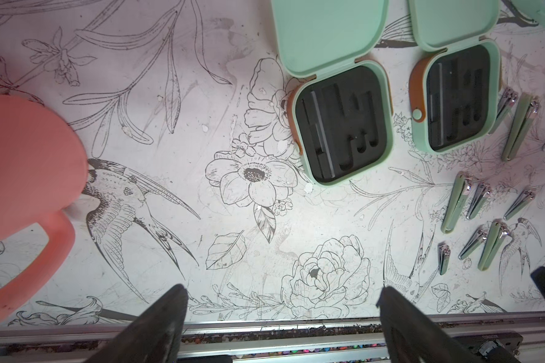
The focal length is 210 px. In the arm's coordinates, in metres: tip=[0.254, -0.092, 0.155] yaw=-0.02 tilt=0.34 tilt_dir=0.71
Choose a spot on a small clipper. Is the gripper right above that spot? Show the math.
Small clipper: pixel (461, 188)
Going straight down, the gripper lands at: (251, 196)
Error right in the image ≈ 0.303 m
Error up in the image ≈ -0.012 m (measured in the arm's xy plane; from this camera angle, the point appears above the landing spot)
Image right, in the arm's axes = (cos(yaw), sin(yaw)) = (cos(-0.02), sin(-0.02)) = (1.000, -0.020)
Image up, in the arm's axes = (-sin(yaw), cos(yaw)) = (0.020, 1.000)
Move = error right × image right + error up × image up = 0.303 × (1.000, -0.020) + (-0.012) × (0.020, 1.000) = (0.303, -0.018) m
Target = tip + move = (0.254, -0.092) + (0.303, -0.018) = (0.557, -0.110) m
Distance to move = √(0.303² + (-0.018)²) = 0.304 m
Lined up (within 0.02 m)? 0.304 ≥ 0.02, so no
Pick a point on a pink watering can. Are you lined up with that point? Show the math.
Pink watering can: pixel (44, 164)
Going straight down, the gripper lands at: (251, 196)
Error right in the image ≈ -0.171 m
Error up in the image ≈ 0.044 m
Image right, in the arm's axes = (cos(yaw), sin(yaw)) = (cos(-0.02), sin(-0.02)) = (1.000, -0.020)
Image up, in the arm's axes = (-sin(yaw), cos(yaw)) = (0.020, 1.000)
Move = error right × image right + error up × image up = -0.171 × (1.000, -0.020) + 0.044 × (0.020, 1.000) = (-0.170, 0.047) m
Target = tip + move = (0.254, -0.092) + (-0.170, 0.047) = (0.084, -0.045) m
Distance to move = √((-0.170)² + 0.047²) = 0.176 m
Lined up (within 0.02 m)? 0.176 ≥ 0.02, so no
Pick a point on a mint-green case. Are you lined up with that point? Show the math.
Mint-green case: pixel (328, 32)
Going straight down, the gripper lands at: (251, 196)
Error right in the image ≈ 0.071 m
Error up in the image ≈ 0.146 m
Image right, in the arm's axes = (cos(yaw), sin(yaw)) = (cos(-0.02), sin(-0.02)) = (1.000, -0.020)
Image up, in the arm's axes = (-sin(yaw), cos(yaw)) = (0.020, 1.000)
Move = error right × image right + error up × image up = 0.071 × (1.000, -0.020) + 0.146 × (0.020, 1.000) = (0.074, 0.145) m
Target = tip + move = (0.254, -0.092) + (0.074, 0.145) = (0.328, 0.053) m
Distance to move = √(0.074² + 0.145²) = 0.163 m
Lined up (within 0.02 m)? 0.163 ≥ 0.02, so no
